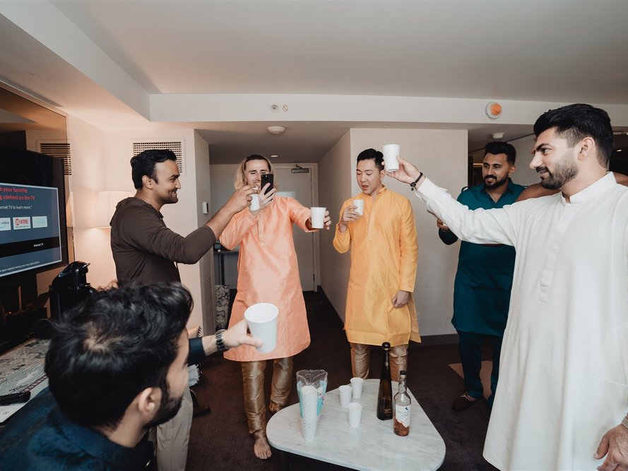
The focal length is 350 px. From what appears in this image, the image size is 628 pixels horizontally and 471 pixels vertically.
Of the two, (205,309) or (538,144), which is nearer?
(538,144)

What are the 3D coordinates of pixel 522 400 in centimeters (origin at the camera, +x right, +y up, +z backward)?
(75, -60, -126)

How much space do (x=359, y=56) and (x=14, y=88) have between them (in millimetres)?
2092

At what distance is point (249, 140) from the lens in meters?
3.93

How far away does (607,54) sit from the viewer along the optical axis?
2.33m

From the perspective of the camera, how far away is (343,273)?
12.9ft

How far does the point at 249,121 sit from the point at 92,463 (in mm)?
2794

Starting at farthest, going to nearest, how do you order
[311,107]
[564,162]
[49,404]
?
[311,107] → [564,162] → [49,404]

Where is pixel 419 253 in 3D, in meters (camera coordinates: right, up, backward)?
(1.07, -0.19, -3.54)

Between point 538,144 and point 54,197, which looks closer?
point 538,144

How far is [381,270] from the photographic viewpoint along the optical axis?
231cm

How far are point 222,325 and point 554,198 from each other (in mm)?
3570

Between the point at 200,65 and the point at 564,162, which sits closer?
the point at 564,162

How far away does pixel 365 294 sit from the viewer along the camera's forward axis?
91.4 inches

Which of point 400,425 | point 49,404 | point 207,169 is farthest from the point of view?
point 207,169

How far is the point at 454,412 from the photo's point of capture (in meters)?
2.40

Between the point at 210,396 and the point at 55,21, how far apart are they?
2535mm

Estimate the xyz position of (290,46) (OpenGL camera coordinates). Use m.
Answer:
(-0.14, 1.17, -2.16)

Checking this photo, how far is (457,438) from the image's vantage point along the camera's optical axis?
2.13m

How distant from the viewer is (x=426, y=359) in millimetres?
3262

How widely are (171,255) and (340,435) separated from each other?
1.11m

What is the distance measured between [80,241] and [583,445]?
324 centimetres

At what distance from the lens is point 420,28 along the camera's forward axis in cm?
196
